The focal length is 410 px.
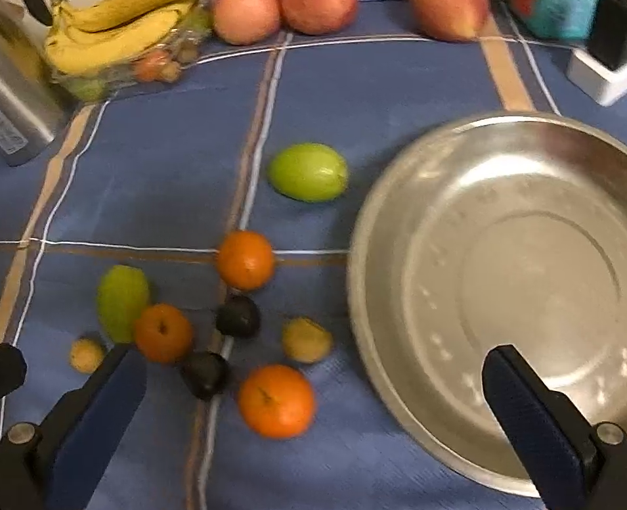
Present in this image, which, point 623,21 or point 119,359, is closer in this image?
point 119,359

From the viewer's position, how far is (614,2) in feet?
0.641

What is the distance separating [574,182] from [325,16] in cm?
26.3

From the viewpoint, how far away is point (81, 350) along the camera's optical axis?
0.230 metres

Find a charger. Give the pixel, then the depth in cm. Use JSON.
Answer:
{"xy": [611, 58], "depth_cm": 23.4}

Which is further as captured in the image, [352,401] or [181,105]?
[181,105]

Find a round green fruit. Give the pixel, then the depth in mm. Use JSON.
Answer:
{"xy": [307, 171], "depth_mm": 247}

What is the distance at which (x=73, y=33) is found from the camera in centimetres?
34.4

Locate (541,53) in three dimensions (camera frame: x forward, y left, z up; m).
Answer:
(0.297, -0.214, 0.185)

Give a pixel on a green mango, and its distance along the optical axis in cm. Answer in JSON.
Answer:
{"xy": [123, 301], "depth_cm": 23.2}

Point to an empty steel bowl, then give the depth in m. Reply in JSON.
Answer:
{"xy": [530, 294], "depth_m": 0.215}

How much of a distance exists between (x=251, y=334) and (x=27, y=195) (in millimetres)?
310

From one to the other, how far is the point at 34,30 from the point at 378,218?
0.446 meters

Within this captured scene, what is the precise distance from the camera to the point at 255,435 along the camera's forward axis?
20.9 cm

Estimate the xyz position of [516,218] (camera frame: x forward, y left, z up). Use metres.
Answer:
(0.237, -0.132, 0.022)

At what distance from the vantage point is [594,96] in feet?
0.868

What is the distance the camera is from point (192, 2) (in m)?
0.352

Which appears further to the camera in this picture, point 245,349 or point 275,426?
point 245,349

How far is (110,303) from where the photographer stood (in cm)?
23.1

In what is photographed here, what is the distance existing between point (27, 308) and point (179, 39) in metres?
0.282

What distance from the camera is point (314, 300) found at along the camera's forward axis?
240 millimetres
